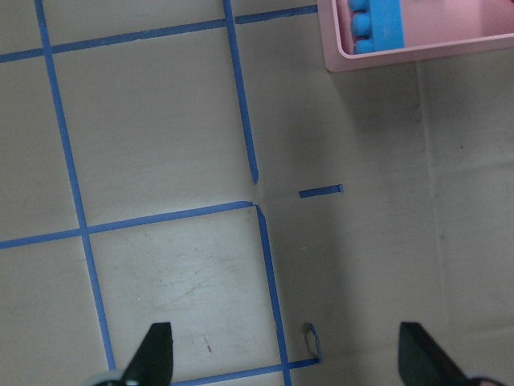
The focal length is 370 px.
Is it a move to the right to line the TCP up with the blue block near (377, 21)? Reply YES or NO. YES
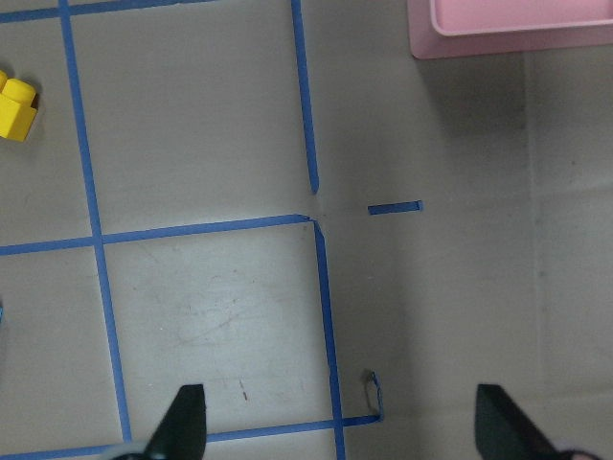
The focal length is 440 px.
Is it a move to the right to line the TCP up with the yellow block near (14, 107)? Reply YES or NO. NO
